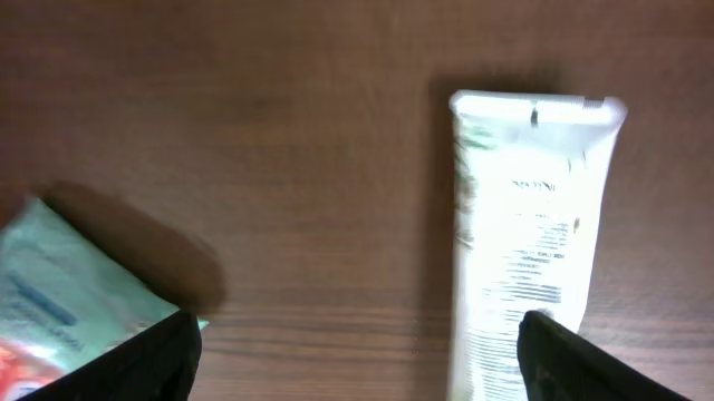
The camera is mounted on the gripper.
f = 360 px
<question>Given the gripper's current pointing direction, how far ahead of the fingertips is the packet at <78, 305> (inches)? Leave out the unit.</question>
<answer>2.9</answer>
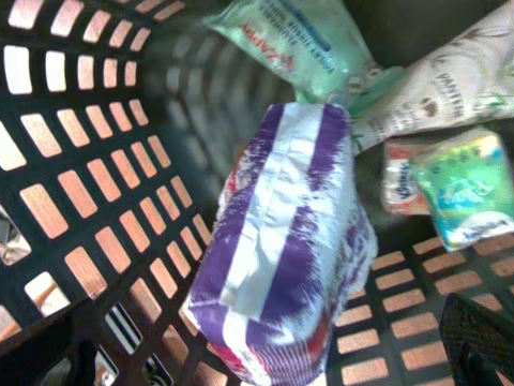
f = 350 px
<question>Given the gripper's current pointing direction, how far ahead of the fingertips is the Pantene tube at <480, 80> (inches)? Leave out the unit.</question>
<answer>6.0</answer>
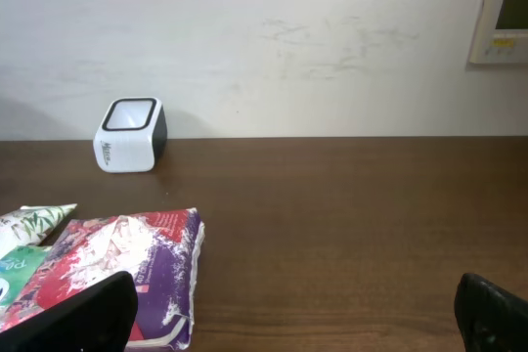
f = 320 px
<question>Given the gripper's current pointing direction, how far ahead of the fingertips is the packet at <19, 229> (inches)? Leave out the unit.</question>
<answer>7.4</answer>
